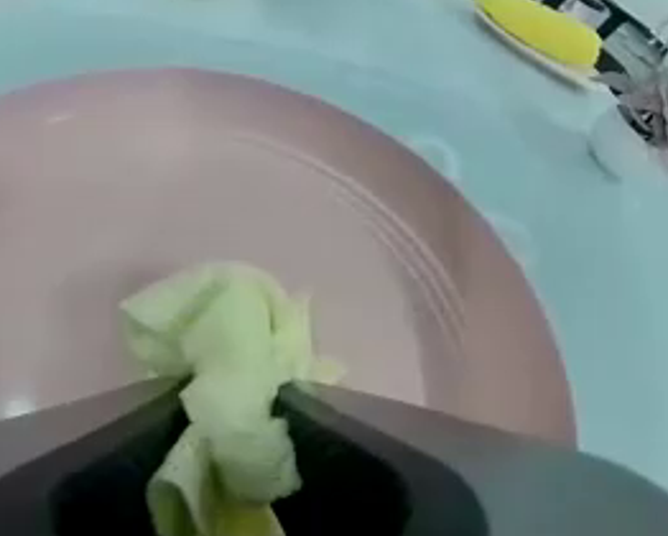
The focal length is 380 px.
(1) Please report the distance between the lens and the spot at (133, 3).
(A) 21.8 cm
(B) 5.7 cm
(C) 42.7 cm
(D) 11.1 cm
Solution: (A) 21.8 cm
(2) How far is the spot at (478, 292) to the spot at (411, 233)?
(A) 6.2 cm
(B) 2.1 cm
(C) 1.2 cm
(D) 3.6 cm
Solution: (D) 3.6 cm
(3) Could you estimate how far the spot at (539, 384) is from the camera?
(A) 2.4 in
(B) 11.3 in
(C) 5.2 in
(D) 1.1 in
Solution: (C) 5.2 in
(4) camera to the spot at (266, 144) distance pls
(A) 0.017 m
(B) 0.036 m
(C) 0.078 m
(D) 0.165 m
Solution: (D) 0.165 m
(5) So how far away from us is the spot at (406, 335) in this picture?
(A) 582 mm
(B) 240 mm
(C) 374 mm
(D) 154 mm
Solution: (D) 154 mm
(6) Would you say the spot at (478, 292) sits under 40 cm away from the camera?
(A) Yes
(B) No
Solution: (A) Yes
